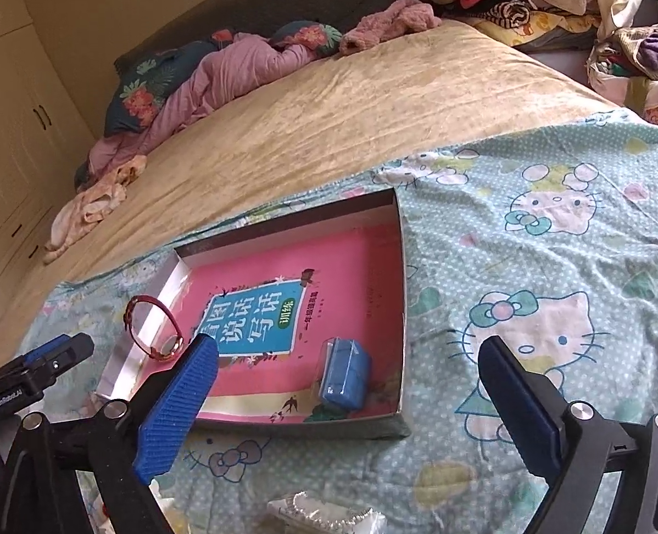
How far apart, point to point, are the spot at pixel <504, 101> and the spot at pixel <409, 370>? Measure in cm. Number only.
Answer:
46.3
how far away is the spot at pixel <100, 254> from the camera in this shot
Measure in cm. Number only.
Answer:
65.0
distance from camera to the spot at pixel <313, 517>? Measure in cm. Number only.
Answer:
16.0
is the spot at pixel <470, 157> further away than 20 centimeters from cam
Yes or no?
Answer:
yes
